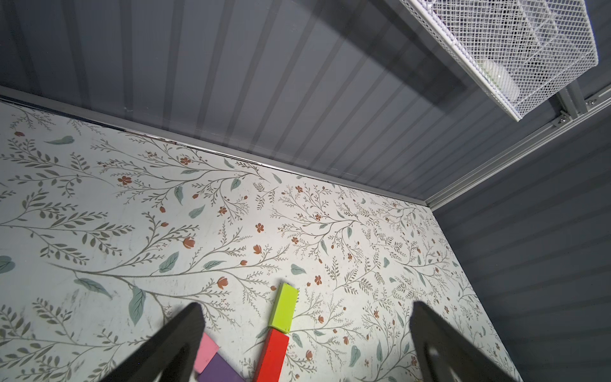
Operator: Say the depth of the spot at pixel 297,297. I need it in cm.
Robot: About 34.4 centimetres.
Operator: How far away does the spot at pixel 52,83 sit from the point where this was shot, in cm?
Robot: About 32.7 centimetres.
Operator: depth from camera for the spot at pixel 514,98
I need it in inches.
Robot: About 13.9 inches.
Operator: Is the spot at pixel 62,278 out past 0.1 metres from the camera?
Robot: Yes.
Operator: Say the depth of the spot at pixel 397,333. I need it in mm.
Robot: About 428 millimetres.
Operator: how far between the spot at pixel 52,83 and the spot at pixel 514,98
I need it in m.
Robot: About 0.733 metres.
